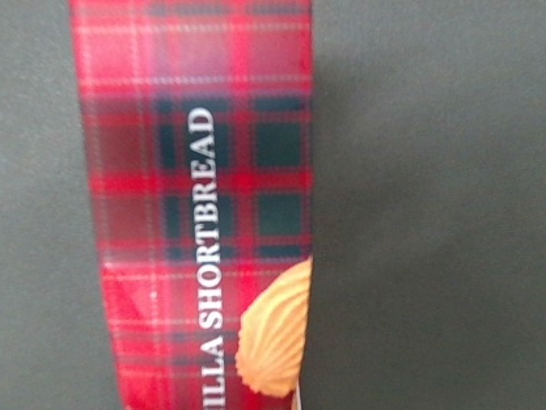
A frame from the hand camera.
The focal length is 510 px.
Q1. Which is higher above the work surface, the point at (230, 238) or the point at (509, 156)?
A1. point at (230, 238)

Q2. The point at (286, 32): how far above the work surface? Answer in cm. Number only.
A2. 9.7

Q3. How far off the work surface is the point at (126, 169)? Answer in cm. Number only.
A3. 9.7

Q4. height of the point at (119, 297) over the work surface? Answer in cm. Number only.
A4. 9.8

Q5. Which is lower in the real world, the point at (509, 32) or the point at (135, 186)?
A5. point at (509, 32)

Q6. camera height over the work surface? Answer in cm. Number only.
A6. 19.1

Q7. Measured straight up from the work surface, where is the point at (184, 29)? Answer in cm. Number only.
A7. 9.7

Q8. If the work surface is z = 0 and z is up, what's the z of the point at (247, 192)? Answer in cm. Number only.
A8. 9.6

